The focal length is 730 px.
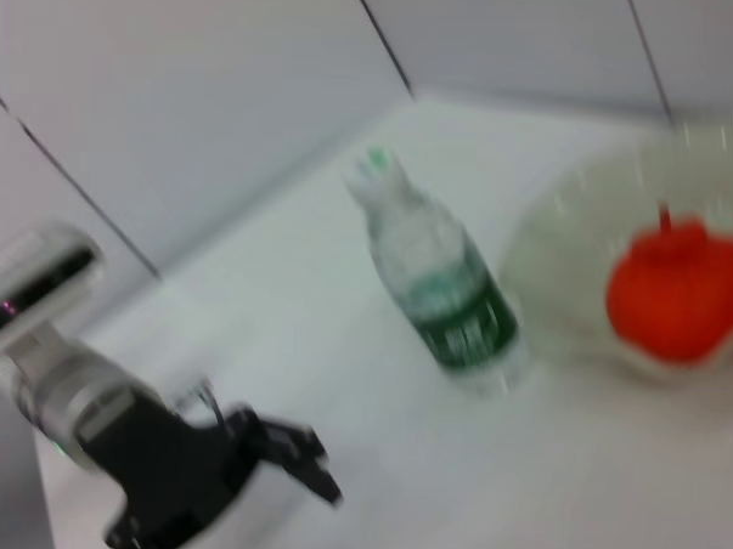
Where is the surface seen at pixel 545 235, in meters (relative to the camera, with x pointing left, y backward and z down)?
(-0.121, -0.501, -0.027)

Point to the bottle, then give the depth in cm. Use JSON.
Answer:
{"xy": [451, 293], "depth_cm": 42.5}

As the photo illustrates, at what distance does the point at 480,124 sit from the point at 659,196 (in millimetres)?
321

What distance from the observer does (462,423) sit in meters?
0.47

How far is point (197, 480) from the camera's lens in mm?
369

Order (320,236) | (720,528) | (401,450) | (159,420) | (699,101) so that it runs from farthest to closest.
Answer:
(320,236) → (699,101) → (401,450) → (159,420) → (720,528)

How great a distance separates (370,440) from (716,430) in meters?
0.22

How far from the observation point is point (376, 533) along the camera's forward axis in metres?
0.44

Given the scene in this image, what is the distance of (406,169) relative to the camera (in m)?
0.80

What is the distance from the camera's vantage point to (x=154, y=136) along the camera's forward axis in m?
0.88

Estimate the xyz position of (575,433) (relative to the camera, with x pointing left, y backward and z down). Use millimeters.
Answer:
(-118, -420, 90)

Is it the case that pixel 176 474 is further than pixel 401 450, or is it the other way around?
pixel 401 450

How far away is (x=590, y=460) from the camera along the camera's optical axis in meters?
0.40

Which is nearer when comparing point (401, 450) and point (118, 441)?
point (118, 441)

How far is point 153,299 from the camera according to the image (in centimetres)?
86.4

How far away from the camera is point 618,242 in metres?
0.51

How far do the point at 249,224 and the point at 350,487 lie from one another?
480mm

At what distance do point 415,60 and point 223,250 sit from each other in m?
0.34
